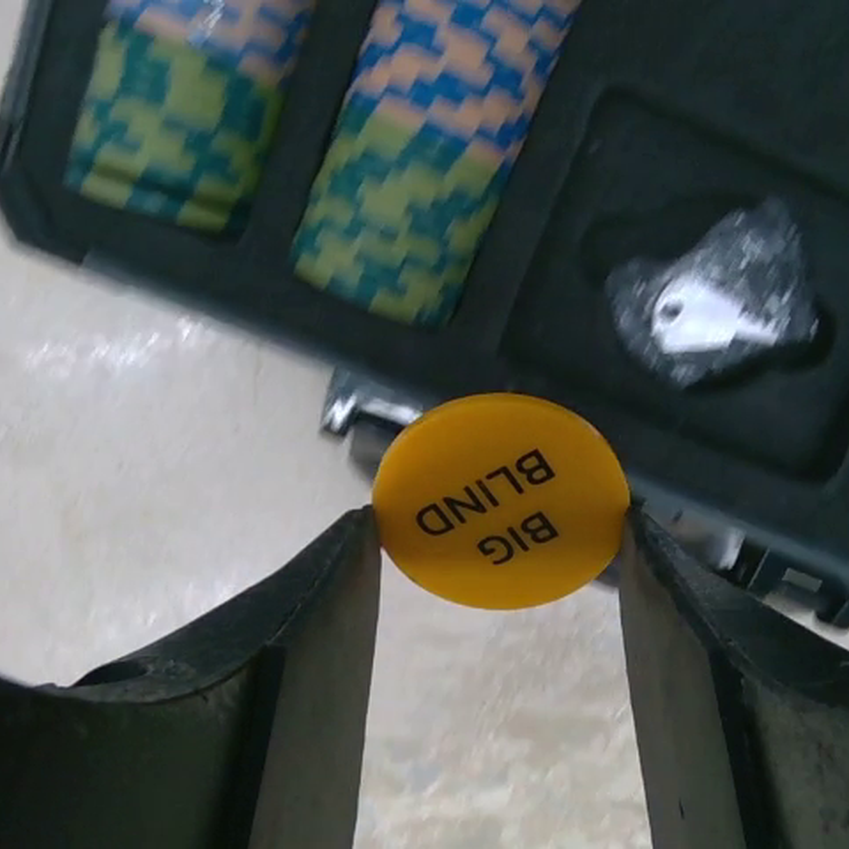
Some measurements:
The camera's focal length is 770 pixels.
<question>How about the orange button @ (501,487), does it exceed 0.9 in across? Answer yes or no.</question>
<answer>yes</answer>
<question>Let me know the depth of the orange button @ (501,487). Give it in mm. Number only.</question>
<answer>140</answer>
